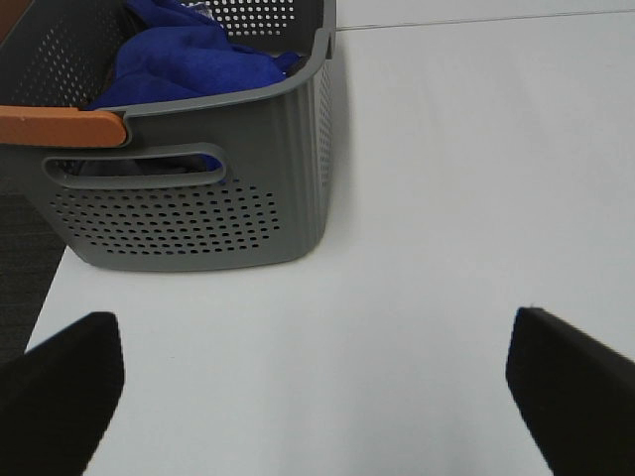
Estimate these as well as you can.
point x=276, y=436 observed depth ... 343 millimeters
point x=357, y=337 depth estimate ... 386 millimeters
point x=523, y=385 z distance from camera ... 115 millimeters
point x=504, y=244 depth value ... 432 millimeters
